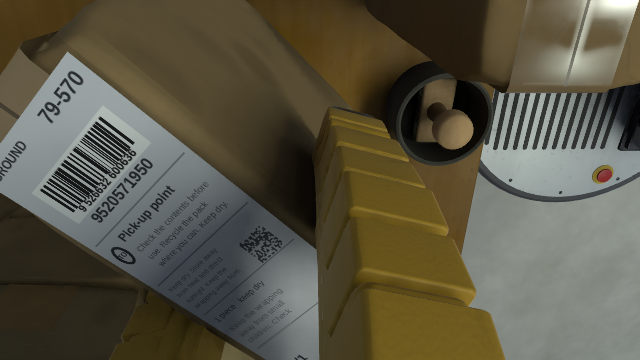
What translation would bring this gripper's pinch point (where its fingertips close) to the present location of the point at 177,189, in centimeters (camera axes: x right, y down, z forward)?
(-2.7, -2.1, -4.8)

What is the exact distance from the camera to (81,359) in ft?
0.751

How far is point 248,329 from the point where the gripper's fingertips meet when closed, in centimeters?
3.6

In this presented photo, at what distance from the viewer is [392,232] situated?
62mm

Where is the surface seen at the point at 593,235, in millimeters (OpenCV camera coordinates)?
(878, 178, 1364)

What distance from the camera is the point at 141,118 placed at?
8.3 cm

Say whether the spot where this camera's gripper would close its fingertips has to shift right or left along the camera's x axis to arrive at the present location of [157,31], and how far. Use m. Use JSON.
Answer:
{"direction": "left", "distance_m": 0.036}

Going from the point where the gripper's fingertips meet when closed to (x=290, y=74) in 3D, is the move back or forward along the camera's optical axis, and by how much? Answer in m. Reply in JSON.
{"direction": "forward", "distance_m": 0.045}

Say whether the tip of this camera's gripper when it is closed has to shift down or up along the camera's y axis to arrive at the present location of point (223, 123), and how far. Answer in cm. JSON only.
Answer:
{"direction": "up", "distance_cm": 3.6}

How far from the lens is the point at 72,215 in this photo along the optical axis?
9.3 centimetres

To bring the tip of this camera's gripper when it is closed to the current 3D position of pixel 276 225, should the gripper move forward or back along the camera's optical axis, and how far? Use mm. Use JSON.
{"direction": "back", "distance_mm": 43}

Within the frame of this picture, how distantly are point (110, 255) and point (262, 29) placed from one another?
0.461 feet

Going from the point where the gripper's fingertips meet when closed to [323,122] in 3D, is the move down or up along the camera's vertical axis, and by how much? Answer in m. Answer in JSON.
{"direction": "up", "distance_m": 0.039}

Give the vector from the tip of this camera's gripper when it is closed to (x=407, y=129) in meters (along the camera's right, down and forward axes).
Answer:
(0.089, -0.072, 0.276)

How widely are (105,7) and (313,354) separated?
9.9 cm

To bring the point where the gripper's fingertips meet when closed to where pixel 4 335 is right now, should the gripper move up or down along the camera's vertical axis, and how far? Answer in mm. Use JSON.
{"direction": "down", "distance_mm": 64}

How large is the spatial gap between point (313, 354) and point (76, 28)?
96 millimetres

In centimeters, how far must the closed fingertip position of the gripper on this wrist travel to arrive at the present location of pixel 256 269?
3.9

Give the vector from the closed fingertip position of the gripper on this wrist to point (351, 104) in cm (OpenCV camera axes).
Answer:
(3.3, -9.5, 26.6)

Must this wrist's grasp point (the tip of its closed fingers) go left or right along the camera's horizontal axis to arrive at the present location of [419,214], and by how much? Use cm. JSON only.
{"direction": "right", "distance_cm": 1.9}
